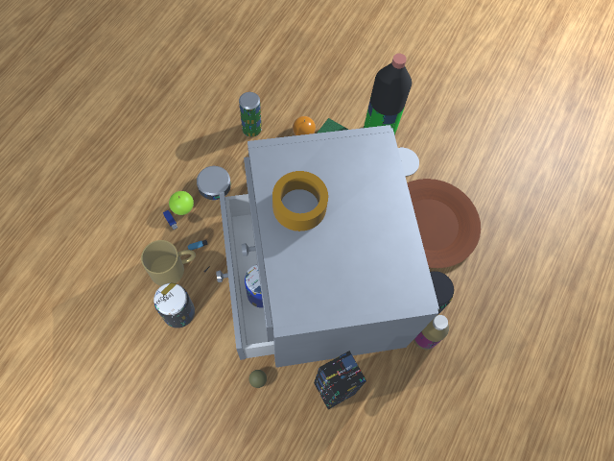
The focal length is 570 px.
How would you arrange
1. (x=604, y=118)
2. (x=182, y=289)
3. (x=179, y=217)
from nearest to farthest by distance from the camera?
(x=182, y=289)
(x=179, y=217)
(x=604, y=118)

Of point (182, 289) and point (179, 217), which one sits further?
point (179, 217)

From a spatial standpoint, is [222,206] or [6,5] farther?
[6,5]

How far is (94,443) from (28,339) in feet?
0.940

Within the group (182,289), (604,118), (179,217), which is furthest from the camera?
(604,118)

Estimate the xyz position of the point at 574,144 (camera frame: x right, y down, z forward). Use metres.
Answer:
(0.739, -0.237, 1.576)

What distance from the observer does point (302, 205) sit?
3.714ft

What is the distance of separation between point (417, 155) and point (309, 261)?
1.980ft

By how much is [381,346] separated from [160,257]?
569 millimetres

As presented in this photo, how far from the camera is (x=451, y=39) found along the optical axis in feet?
5.599

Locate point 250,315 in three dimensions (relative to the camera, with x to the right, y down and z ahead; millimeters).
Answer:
(-130, 197, 1325)

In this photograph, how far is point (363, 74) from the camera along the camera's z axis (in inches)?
64.62

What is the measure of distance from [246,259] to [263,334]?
188mm

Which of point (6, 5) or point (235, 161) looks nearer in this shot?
point (235, 161)

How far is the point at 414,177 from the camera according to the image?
151.3cm

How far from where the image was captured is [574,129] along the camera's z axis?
1596 millimetres

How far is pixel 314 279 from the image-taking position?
1072 millimetres

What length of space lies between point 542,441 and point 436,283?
420 millimetres

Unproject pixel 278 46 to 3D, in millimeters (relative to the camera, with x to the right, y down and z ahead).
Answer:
(-83, -538, 1669)

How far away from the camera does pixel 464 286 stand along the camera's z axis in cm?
139.6

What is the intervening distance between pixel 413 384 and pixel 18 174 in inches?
43.86

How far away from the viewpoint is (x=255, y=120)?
147.3 cm

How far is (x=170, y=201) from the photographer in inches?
55.30
